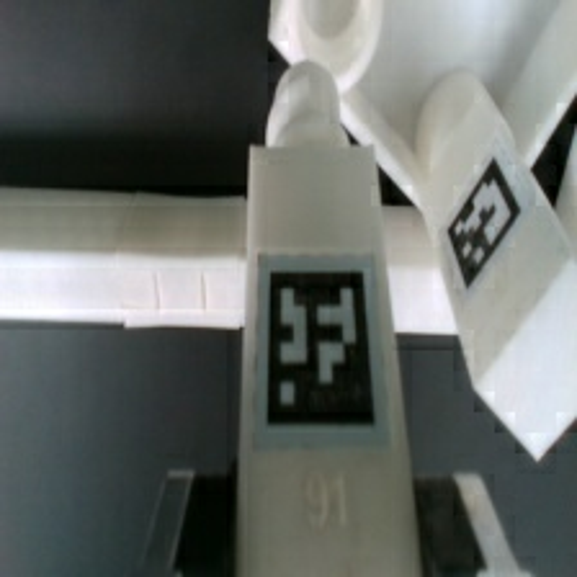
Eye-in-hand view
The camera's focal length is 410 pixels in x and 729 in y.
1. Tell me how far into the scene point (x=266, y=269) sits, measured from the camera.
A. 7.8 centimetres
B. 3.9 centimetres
A. 7.8 centimetres
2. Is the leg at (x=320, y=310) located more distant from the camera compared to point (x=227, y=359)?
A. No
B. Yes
A. No
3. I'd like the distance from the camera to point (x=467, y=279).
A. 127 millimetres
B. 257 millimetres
A. 127 millimetres
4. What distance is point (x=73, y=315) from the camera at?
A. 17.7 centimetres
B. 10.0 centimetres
A. 17.7 centimetres
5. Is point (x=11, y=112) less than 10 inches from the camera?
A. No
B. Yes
B. Yes
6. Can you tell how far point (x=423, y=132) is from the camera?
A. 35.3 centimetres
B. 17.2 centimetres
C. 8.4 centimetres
B. 17.2 centimetres
